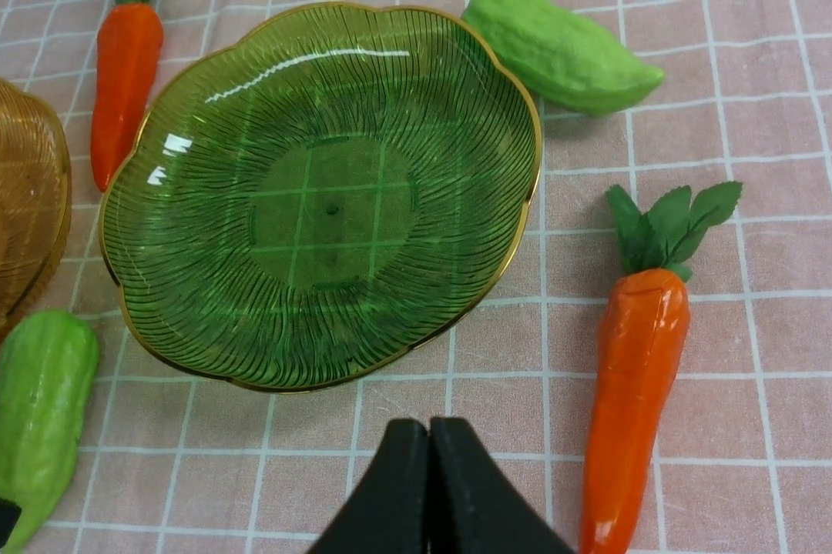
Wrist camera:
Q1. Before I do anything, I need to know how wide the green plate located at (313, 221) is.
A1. 24.6 centimetres

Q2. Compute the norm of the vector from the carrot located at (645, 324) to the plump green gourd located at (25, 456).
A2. 31.3 centimetres

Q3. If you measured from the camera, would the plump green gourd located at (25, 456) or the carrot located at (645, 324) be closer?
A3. the carrot

